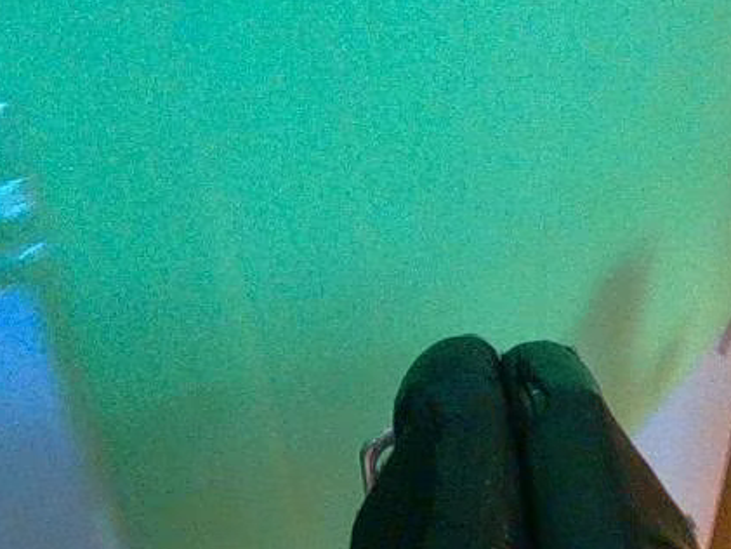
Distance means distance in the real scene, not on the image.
distance the spot at pixel [408, 200] and the spot at pixel [374, 502]
Reply in plain English. I'd say 126 mm.
Checking: how far is the spot at pixel [606, 193] from the spot at pixel [686, 376]? Reply in plain English. Close to 232 mm.
Determine whether the spot at pixel [627, 363] is positioned farther from the camera than the spot at pixel [374, 502]. (Y/N) Y
distance from the spot at pixel [386, 200] to the spot at pixel [61, 282]? Reply in plain English. ~84 mm
Which of the spot at pixel [408, 200] and the spot at pixel [686, 376] is at the greater distance from the camera? Reply in plain English. The spot at pixel [686, 376] sits farther back.
